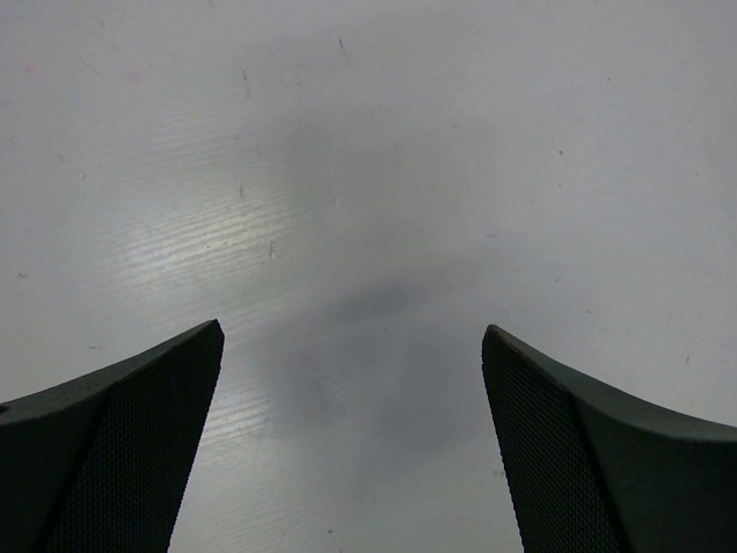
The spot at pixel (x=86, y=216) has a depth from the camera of 26.1 cm.
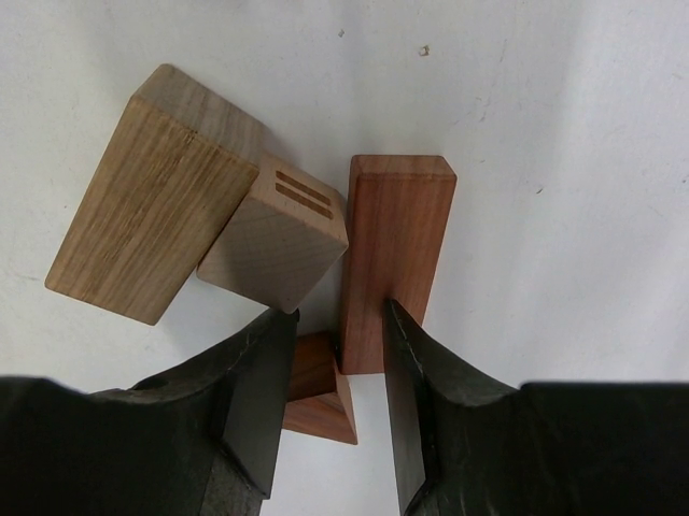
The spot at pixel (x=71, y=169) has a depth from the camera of 11.9 cm.
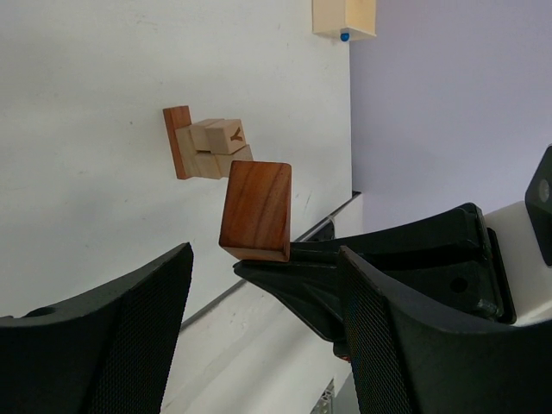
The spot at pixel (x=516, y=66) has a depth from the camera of 66.3 cm.
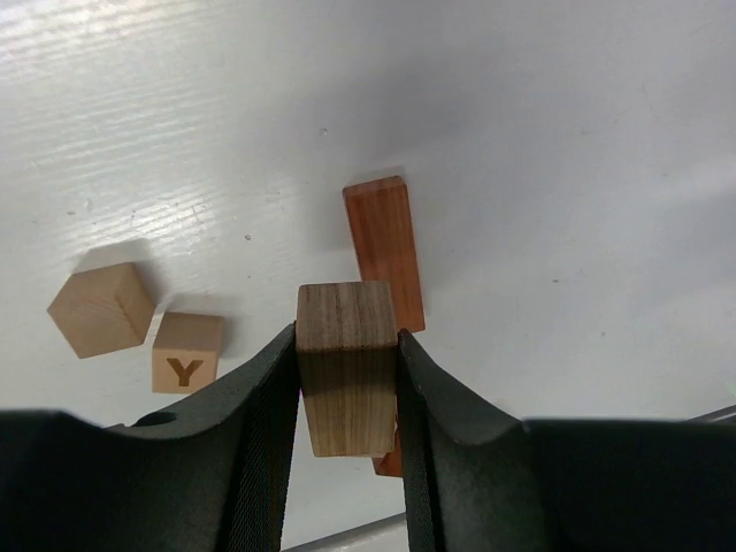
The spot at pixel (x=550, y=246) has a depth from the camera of 26.0 cm.
